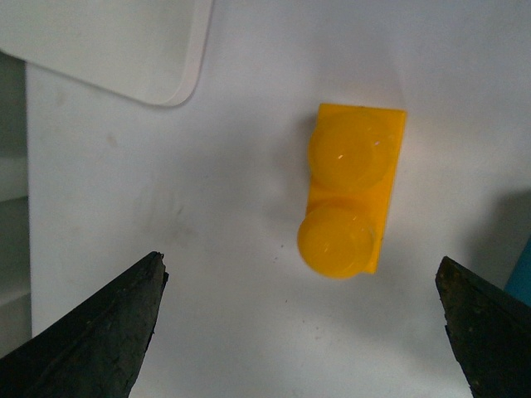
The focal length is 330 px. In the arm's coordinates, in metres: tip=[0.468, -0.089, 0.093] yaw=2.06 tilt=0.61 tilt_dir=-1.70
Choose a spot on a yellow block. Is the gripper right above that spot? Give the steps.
Yellow block: pixel (357, 140)
Going straight down, the gripper lands at: (327, 241)
Gap right in the image ~ 0.009 m
Gap up in the image ~ 0.037 m
Image right, in the arm's axes = (cos(yaw), sin(yaw)) = (cos(2.06), sin(2.06)) = (-0.470, 0.883)
Image up, in the arm's axes = (-sin(yaw), cos(yaw)) = (-0.883, -0.470)
Move = gap right * image right + gap up * image up = 0.009 * (-0.470, 0.883) + 0.037 * (-0.883, -0.470) = (-0.037, -0.009) m
Target = tip + move = (0.468, -0.089) + (-0.037, -0.009) = (0.431, -0.098) m
Length of the move = sqrt((-0.037)**2 + (-0.009)**2) = 0.038 m
Lined up (within 0.02 m)? 0.038 >= 0.02, so no
